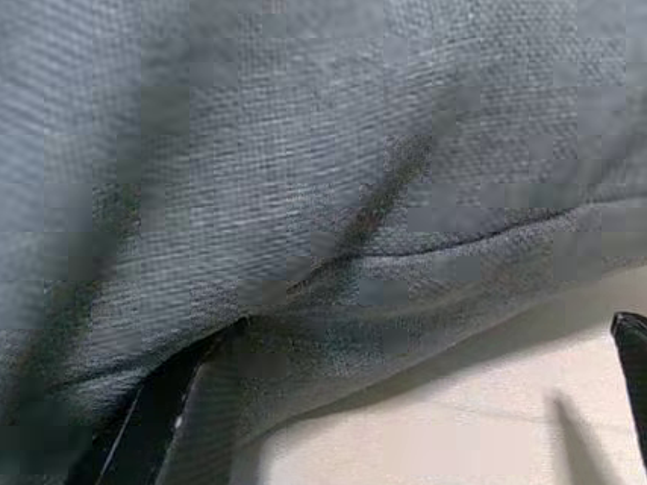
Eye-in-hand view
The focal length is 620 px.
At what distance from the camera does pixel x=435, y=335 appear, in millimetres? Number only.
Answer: 116
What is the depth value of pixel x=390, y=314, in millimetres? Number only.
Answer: 100
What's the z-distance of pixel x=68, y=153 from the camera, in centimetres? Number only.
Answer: 6.6
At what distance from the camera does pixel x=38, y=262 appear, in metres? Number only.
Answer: 0.068
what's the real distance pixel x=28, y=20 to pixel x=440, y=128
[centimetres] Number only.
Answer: 4.8
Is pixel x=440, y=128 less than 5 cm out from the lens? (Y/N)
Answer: N
